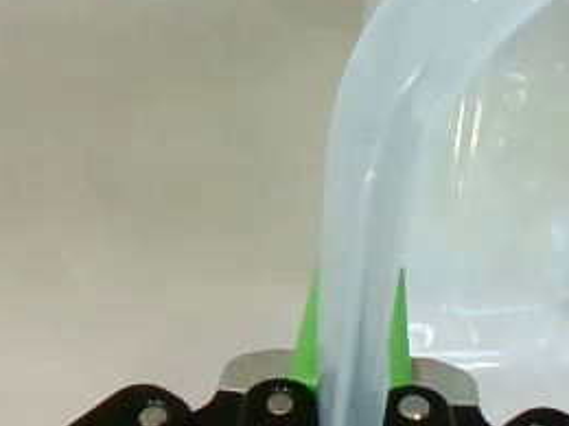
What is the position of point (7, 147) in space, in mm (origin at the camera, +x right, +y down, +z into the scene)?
(-120, -27, 329)

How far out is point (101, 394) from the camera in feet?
1.338

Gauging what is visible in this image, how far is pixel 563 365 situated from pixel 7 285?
0.837 ft

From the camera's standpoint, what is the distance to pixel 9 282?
36.8cm

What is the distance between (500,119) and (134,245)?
0.173 m

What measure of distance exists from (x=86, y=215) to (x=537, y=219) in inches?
7.56

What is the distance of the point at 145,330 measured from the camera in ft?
1.257

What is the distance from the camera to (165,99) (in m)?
0.317

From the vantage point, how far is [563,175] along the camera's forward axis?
283mm

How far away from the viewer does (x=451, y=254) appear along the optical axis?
28.7 centimetres

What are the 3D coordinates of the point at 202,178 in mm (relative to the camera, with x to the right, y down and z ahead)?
(-35, -15, 336)

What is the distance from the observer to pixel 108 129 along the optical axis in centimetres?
32.4

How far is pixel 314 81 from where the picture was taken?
0.312 m

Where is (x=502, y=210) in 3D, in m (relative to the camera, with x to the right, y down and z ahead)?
(0.080, 0.000, 0.285)

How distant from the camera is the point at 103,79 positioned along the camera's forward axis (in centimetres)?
31.2
